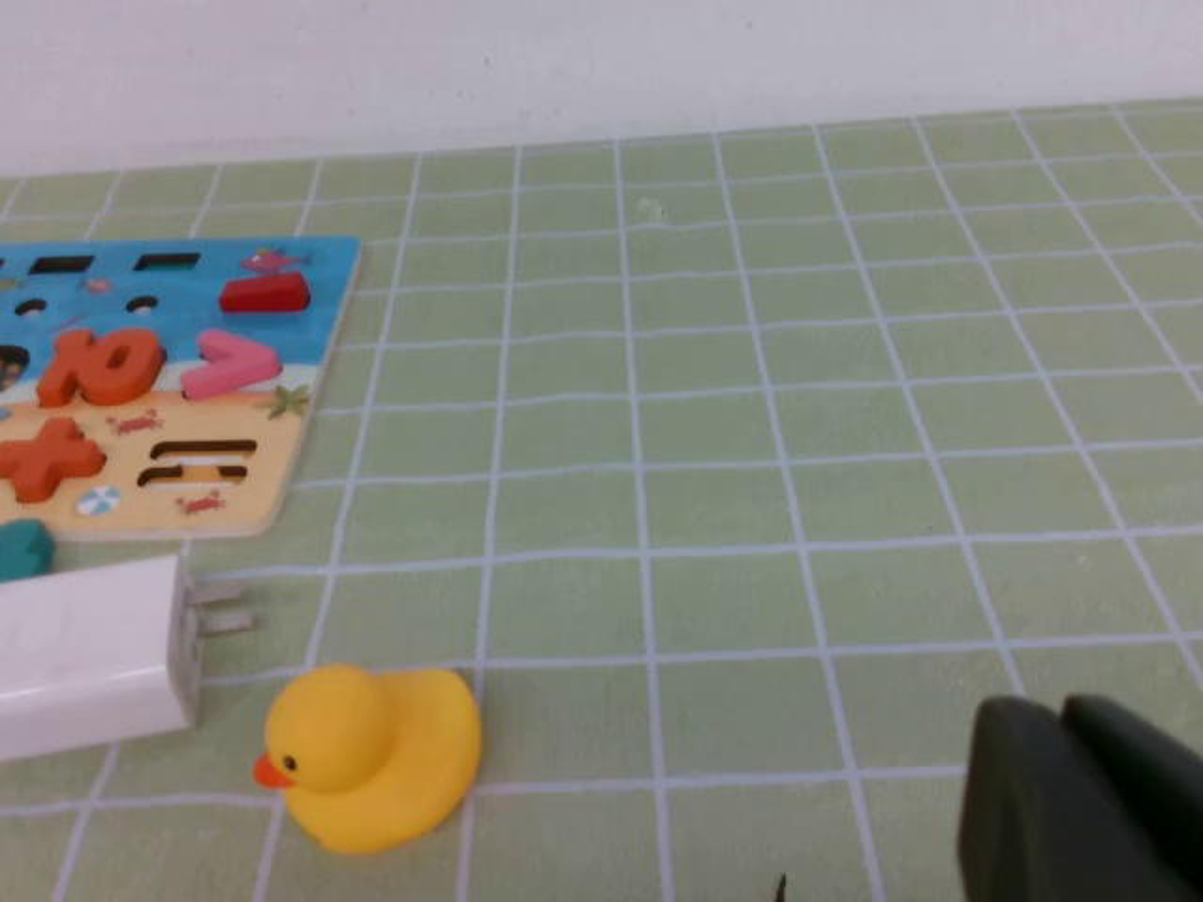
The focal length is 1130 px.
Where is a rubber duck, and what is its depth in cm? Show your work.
Position in the image: (373, 758)
Opposite edges: (264, 753), (476, 767)
Apparent size = √((476 - 264)² + (767 - 753)²) = 212 px
Physical size ≈ 4.6 cm
Depth = focal length · physical size / apparent size = 1130 · 4.6 / 212 = 24.5 cm
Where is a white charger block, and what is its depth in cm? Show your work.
Position in the image: (93, 654)
Opposite edges: (80, 569), (109, 742)
Apparent size = √((109 - 80)² + (742 - 569)²) = 175 px
Physical size ≈ 4.4 cm
Depth = focal length · physical size / apparent size = 1130 · 4.4 / 175 = 28.4 cm
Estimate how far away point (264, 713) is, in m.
0.28
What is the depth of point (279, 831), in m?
0.26
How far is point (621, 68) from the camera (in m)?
0.46
